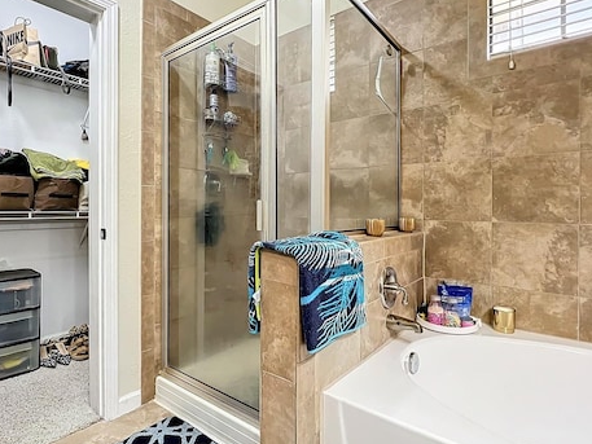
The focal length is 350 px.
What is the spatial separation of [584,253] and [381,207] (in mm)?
837

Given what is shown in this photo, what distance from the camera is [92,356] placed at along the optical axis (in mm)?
1713

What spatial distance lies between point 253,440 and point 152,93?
1.76 m

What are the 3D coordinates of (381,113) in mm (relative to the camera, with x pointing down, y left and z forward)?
(-578, -442, 1881)

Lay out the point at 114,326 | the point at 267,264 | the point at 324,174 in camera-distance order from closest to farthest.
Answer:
1. the point at 267,264
2. the point at 324,174
3. the point at 114,326

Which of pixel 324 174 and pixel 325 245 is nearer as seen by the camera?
pixel 325 245

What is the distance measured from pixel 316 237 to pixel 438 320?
909 mm

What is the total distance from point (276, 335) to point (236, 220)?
873 millimetres

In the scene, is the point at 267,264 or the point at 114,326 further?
the point at 114,326

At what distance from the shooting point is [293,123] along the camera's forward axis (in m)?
1.50

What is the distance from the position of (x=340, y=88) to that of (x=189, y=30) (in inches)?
44.8

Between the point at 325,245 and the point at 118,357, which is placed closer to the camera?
the point at 325,245

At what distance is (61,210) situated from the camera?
2352mm

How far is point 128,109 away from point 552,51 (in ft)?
6.51

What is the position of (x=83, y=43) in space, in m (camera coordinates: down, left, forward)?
(-1.47, 1.75, 2.68)

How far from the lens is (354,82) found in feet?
5.51

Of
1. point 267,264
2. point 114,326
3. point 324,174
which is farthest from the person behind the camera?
point 114,326

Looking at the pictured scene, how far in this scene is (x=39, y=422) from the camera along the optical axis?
162 cm

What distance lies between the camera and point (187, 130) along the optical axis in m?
1.89

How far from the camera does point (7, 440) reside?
1476 mm

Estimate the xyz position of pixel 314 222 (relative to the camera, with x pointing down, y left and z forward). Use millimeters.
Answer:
(-3, -66, 1425)

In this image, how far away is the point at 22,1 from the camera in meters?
2.35

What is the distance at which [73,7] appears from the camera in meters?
1.53
